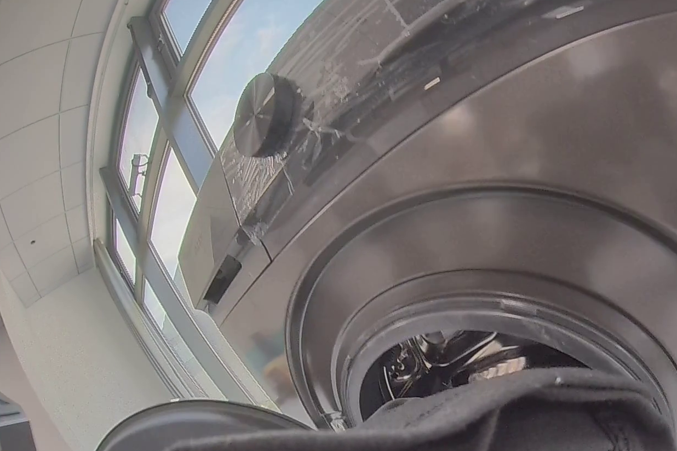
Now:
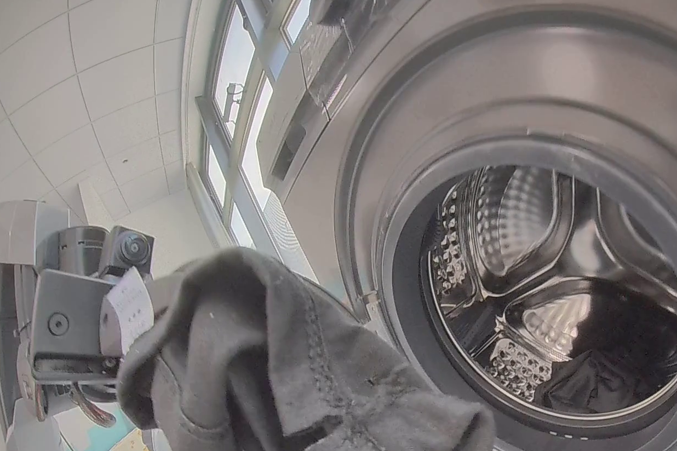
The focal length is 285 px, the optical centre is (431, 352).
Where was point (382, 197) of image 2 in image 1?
[340, 337]
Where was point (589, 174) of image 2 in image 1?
[558, 342]
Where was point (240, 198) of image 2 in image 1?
[152, 273]
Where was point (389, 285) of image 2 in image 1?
[356, 410]
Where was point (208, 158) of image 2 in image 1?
[116, 233]
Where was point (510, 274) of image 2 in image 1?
[451, 345]
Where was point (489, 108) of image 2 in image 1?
[455, 273]
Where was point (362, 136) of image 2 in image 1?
[311, 280]
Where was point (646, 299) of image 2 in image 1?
hidden
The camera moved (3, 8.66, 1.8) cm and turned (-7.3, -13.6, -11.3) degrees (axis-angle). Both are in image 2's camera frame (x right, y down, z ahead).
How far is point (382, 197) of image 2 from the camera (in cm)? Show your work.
Match in image 1: (340, 337)
Lens distortion: too large to triangulate
Depth by eye ≈ 24.0 cm
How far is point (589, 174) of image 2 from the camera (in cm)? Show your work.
Match in image 1: (558, 342)
Lens distortion: too large to triangulate
Depth by eye ≈ 12.2 cm
